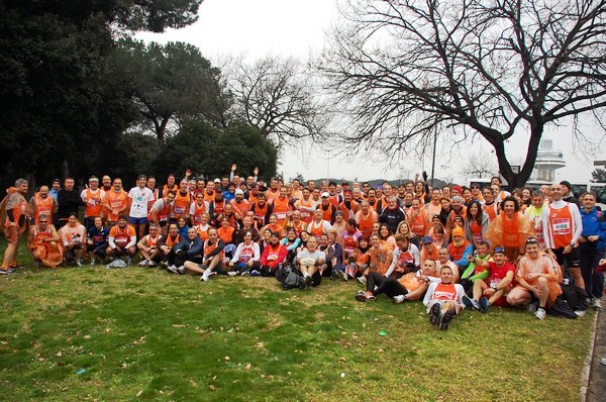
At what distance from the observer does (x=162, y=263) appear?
974 centimetres

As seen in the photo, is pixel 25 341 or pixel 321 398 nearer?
pixel 321 398

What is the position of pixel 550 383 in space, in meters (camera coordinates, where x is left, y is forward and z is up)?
(-2.58, 4.57, -1.90)

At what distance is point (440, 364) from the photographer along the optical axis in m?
4.99

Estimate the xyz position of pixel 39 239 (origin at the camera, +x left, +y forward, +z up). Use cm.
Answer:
(563, 939, -83)

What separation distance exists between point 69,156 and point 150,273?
924 cm

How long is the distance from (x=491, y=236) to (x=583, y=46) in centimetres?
954

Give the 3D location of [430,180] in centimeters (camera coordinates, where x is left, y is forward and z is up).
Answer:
(-850, 2919, 138)

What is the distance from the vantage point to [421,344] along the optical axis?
5551mm

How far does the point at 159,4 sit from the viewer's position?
20.4 m

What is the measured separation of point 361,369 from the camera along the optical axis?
15.9 feet

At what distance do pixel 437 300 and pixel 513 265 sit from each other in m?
1.72

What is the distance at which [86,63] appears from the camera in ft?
48.1

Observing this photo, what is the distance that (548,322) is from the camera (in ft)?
21.2

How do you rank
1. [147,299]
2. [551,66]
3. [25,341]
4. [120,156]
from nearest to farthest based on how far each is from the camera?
[25,341]
[147,299]
[551,66]
[120,156]

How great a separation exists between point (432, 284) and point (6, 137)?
13.0 m

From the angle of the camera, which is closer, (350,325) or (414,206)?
(350,325)

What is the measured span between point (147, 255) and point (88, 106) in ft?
25.3

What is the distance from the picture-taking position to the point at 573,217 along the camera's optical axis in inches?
282

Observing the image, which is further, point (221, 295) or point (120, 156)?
point (120, 156)

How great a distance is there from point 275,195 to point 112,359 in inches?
252

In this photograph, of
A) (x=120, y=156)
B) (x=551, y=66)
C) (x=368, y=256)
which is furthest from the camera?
(x=120, y=156)

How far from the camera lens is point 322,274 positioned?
906 cm
